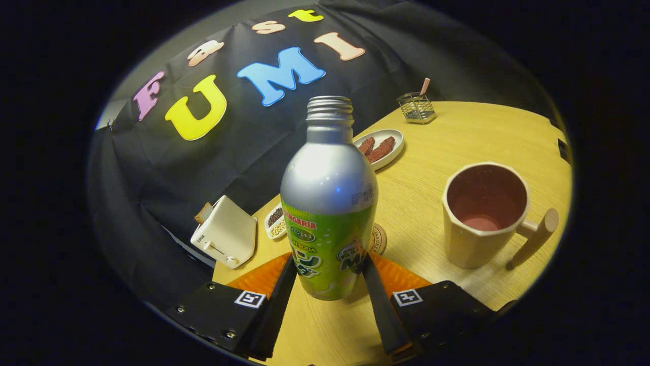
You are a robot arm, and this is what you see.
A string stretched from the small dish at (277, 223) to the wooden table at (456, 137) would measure 0.520 m.
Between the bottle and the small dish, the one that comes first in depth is the bottle.
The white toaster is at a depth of 0.328 m.
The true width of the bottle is 0.057 m.
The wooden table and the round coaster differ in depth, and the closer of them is the round coaster.
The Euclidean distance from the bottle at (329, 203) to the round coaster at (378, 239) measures 0.176 m.
